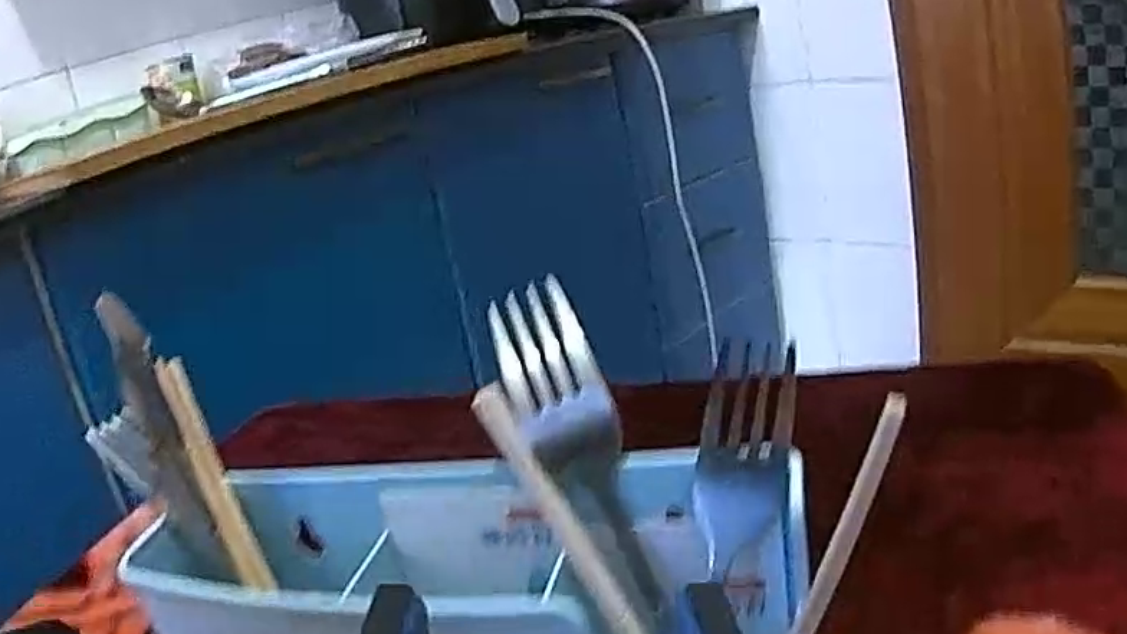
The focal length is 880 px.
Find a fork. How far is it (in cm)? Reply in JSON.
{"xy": [742, 455], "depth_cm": 22.3}
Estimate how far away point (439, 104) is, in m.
0.991
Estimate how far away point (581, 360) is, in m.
0.244
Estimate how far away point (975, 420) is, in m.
0.412
